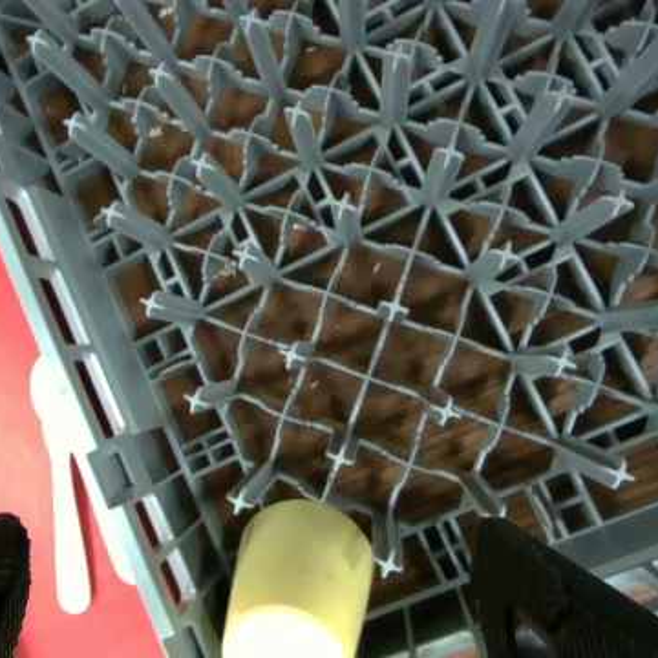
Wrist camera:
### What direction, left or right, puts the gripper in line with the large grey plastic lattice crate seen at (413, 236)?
Right

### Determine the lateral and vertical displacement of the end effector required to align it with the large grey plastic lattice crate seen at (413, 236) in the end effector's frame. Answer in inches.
Right 3.8 inches and down 1.0 inches

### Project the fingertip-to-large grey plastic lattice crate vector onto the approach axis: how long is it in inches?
About 10.8 inches

